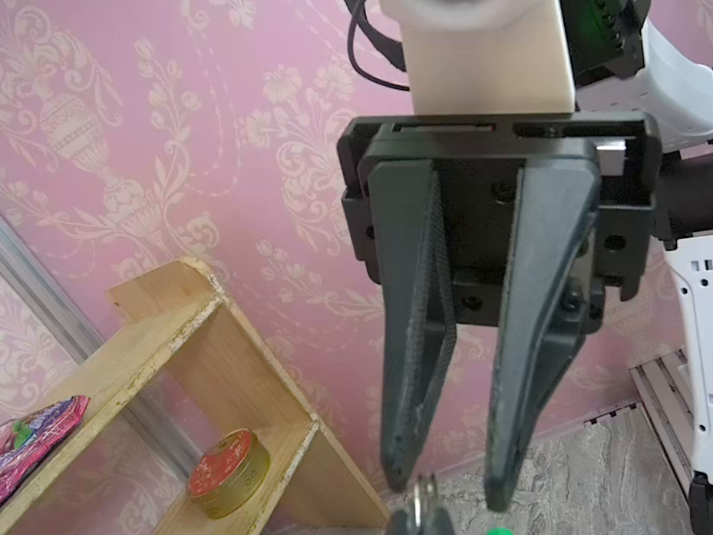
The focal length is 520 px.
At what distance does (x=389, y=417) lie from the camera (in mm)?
122

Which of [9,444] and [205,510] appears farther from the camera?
[205,510]

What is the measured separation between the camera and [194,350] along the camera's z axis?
0.740 m

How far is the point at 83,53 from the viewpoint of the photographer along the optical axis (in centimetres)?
68.0

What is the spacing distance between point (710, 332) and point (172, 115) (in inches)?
25.52

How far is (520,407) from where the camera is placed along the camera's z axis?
0.112 m

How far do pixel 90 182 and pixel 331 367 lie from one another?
422mm

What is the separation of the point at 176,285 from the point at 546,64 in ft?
1.969

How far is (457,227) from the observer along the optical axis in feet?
0.537

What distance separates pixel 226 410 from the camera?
79.7 centimetres

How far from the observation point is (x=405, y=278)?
135 mm

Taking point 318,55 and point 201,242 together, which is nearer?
point 318,55

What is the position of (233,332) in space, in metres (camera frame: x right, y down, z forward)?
(-0.150, 0.075, 0.685)

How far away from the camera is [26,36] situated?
0.684 metres

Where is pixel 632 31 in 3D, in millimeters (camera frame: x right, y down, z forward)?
(138, -111, 238)

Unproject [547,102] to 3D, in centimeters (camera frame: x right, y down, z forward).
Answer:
(6.2, -5.0, 15.7)

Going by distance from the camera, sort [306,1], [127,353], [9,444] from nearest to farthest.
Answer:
[9,444] → [306,1] → [127,353]

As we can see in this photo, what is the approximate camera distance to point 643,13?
0.241 m

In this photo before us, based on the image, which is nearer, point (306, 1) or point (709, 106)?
point (709, 106)

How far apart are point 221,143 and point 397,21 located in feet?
2.020

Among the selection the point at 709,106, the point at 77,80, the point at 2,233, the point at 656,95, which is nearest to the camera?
the point at 656,95

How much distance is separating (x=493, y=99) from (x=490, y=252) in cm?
4.7

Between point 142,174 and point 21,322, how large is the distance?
0.276 meters
